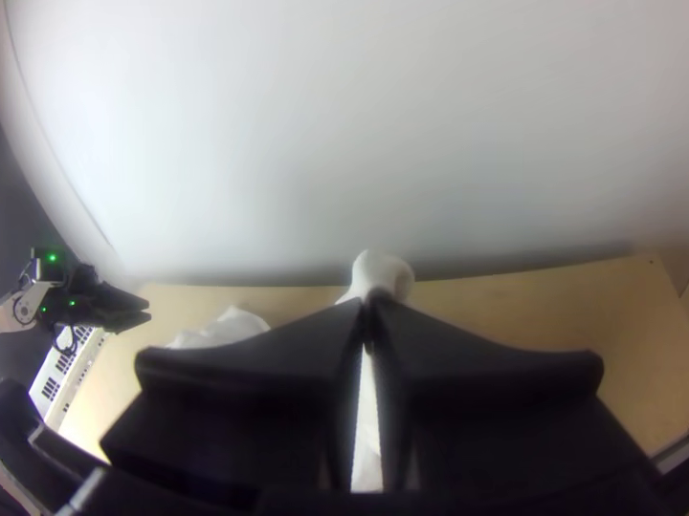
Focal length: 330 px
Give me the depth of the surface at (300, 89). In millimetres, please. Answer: 460 millimetres
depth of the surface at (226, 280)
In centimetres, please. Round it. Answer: 90 centimetres
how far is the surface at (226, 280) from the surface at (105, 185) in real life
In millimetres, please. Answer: 475 millimetres
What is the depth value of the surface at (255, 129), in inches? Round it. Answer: 21 inches
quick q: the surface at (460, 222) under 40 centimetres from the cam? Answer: No
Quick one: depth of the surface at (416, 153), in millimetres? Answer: 494 millimetres
